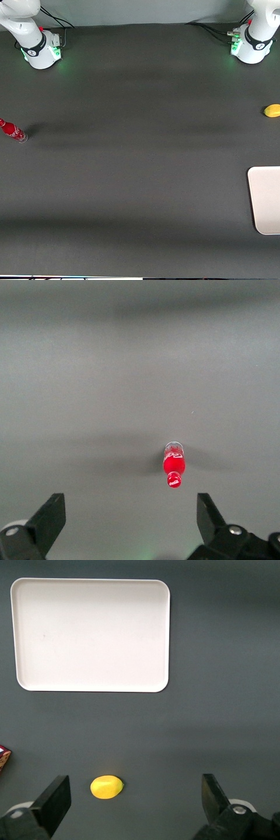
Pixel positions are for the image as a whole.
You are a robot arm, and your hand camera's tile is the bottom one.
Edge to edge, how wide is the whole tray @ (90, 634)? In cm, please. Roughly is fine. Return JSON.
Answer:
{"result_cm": 27}
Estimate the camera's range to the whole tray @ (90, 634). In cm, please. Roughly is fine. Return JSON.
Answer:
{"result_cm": 56}
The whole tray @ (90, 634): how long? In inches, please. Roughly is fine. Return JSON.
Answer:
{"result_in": 15}
